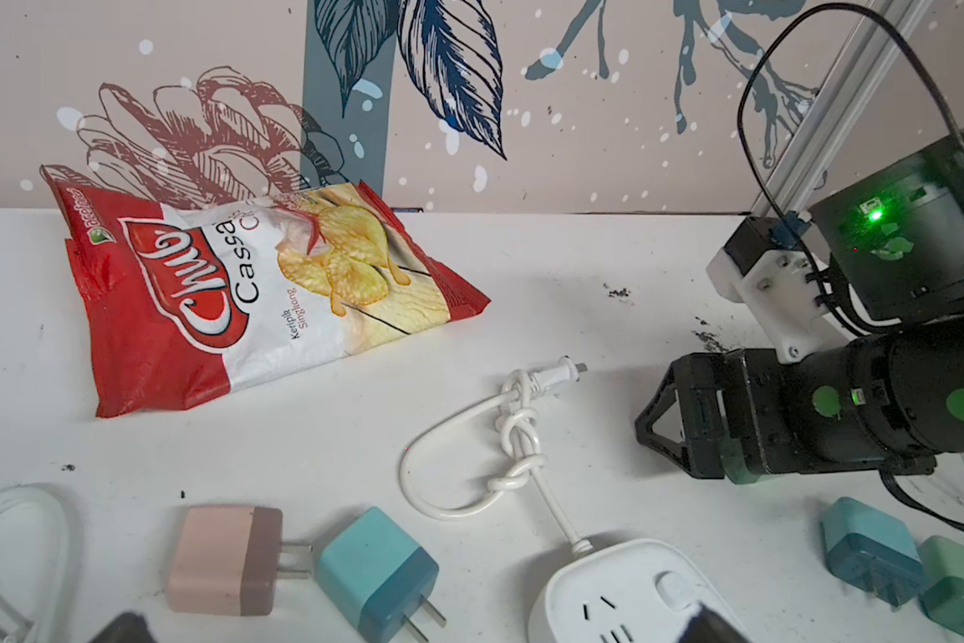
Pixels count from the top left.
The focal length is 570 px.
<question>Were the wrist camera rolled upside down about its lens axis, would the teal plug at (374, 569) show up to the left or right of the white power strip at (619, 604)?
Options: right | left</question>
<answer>right</answer>
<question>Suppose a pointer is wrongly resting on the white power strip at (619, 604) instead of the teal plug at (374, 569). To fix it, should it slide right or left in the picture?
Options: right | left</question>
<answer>left</answer>
